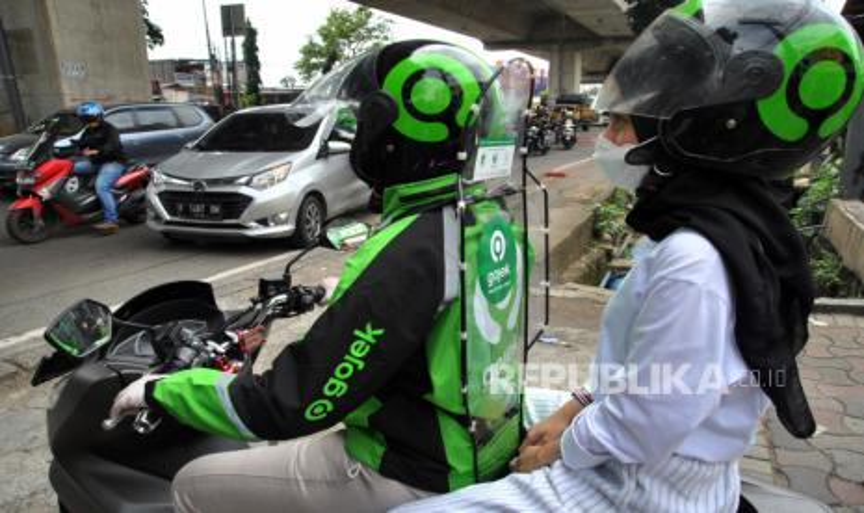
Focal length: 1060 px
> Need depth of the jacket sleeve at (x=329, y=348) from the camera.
1.69 m.
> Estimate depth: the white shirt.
1.58 m.
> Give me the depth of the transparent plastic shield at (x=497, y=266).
1.86 m.
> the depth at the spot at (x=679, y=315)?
1.56 m.
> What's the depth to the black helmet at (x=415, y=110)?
1.85 m.
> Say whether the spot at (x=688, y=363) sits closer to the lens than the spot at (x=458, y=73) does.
Yes.
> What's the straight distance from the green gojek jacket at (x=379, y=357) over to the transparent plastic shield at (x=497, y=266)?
0.29 m.
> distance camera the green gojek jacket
1.71 m.
